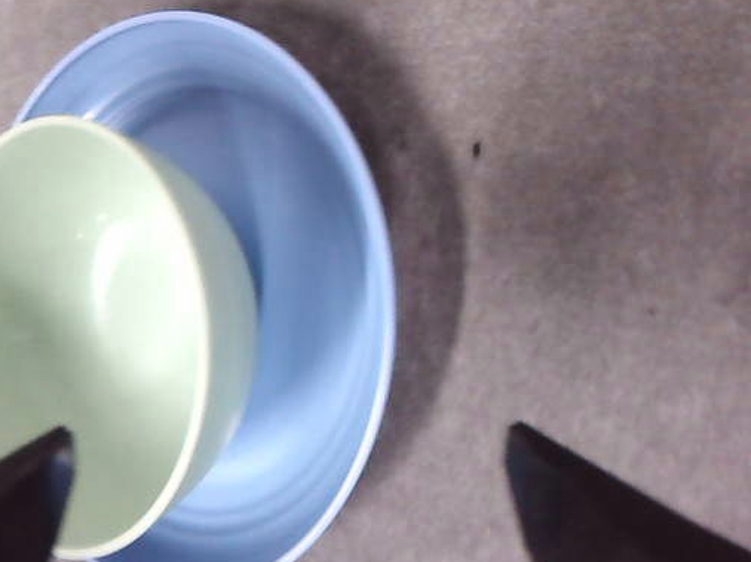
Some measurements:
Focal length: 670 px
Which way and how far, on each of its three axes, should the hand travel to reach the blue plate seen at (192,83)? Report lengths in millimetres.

36 millimetres left / 52 millimetres up / 156 millimetres forward

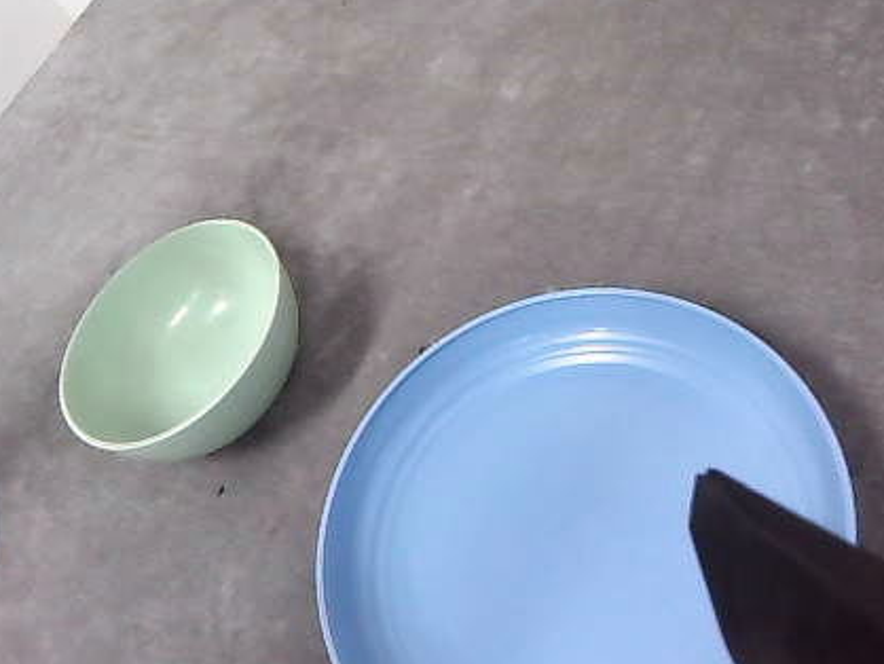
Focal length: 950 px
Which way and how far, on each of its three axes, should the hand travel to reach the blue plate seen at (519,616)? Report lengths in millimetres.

66 millimetres right / 176 millimetres down / 182 millimetres forward

